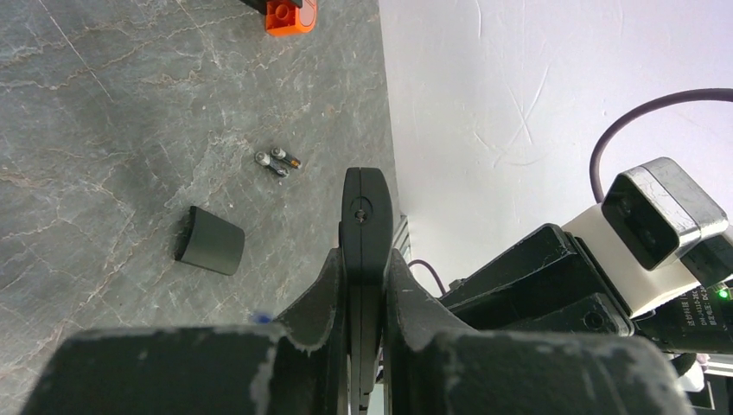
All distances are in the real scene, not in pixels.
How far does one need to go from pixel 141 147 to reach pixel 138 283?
0.263 feet

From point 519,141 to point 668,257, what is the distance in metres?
0.553

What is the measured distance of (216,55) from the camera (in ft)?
0.905

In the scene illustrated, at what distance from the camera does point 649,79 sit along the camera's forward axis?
1.930 feet

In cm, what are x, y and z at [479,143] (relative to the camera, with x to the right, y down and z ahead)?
(20.2, -12.3, 70.8)

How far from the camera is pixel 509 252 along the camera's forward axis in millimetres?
212

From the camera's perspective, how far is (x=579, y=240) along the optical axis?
8.27 inches

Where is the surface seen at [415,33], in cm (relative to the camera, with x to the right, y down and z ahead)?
(7.6, -31.1, 65.9)

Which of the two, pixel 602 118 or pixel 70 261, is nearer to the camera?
pixel 70 261

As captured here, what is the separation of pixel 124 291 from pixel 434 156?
61.1cm

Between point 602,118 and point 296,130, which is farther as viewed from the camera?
point 602,118

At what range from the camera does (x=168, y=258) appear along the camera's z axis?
23.8 centimetres

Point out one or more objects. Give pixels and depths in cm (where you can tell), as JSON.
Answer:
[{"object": "orange block", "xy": [290, 13]}, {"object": "black remote control", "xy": [366, 208], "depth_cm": 10.3}]

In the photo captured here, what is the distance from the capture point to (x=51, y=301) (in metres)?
0.176

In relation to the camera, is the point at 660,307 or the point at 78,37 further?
the point at 660,307

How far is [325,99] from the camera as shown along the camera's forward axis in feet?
1.462

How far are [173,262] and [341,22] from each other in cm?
38.2

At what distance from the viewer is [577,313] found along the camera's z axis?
0.184m
